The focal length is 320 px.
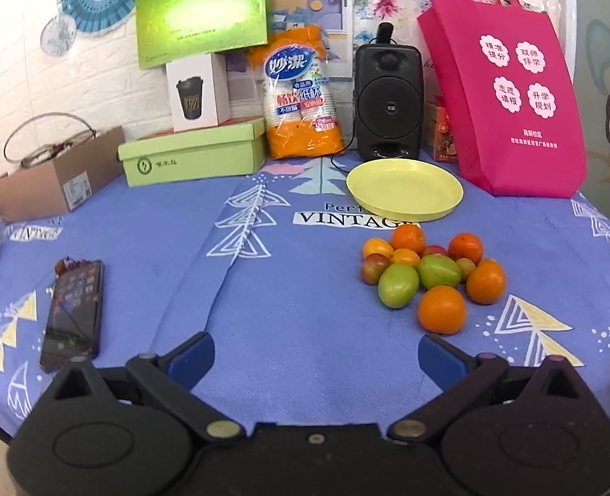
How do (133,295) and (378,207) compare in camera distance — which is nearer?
(133,295)

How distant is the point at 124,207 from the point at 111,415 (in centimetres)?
56.0

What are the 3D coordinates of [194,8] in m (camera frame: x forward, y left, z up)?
(0.487, 0.228, 0.492)

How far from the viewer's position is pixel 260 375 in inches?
9.63

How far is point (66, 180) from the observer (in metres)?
0.51

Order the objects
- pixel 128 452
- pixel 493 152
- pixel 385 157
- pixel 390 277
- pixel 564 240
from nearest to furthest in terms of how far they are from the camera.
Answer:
pixel 128 452 → pixel 390 277 → pixel 564 240 → pixel 493 152 → pixel 385 157

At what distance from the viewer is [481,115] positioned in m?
0.50

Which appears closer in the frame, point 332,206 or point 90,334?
point 90,334

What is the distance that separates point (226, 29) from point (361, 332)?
59.5 cm

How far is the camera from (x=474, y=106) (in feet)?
1.64

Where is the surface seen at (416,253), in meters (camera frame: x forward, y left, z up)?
(0.340, -0.123, -0.006)

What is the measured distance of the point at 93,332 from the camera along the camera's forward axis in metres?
0.26

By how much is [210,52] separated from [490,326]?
649 millimetres

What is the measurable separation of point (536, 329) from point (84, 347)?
46.5 centimetres

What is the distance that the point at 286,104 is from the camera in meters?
0.61

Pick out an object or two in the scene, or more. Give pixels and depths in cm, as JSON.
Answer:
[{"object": "cloth-covered worktop", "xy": [286, 319], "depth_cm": 29.4}, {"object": "shallow round yellow plate", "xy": [405, 189], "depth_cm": 52.2}, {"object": "black boxy speaker", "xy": [387, 103], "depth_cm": 56.4}, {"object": "dark glossy phone", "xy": [74, 315], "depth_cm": 28.2}, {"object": "pink fabric bag", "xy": [504, 93], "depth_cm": 49.9}]

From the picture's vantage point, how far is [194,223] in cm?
45.7

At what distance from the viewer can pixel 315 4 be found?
0.55 m
